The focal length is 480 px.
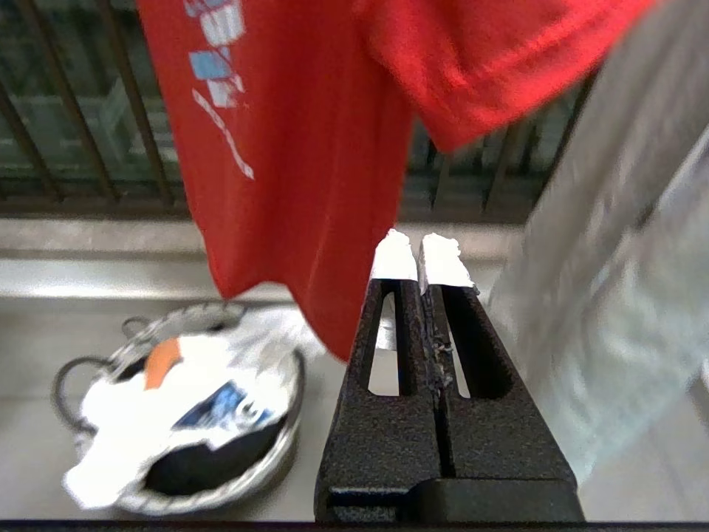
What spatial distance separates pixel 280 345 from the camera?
87.1cm

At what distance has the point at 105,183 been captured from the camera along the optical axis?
1203 millimetres

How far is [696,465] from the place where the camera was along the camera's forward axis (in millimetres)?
1111

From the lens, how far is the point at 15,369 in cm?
126.8

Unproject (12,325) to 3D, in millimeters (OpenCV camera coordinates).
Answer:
(-933, 163, 1342)

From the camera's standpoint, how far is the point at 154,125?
1107 mm

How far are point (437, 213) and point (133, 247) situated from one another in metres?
0.754

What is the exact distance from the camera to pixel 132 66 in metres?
0.998

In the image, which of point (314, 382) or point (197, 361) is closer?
point (197, 361)

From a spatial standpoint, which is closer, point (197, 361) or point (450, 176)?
point (197, 361)

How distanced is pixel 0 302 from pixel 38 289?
0.402 feet

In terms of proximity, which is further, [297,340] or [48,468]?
[48,468]

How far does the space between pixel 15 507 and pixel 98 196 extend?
0.733m

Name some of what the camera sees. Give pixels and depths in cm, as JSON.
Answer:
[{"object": "white T-shirt", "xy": [180, 400], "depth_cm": 84.2}, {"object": "basket", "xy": [187, 319], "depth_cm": 97.0}]

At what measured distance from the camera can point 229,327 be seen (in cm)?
97.9

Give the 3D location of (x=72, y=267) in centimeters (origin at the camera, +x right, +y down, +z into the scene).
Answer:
(-72.4, 0.3, 125.7)

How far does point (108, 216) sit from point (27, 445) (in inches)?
22.52

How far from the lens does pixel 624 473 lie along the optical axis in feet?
3.624
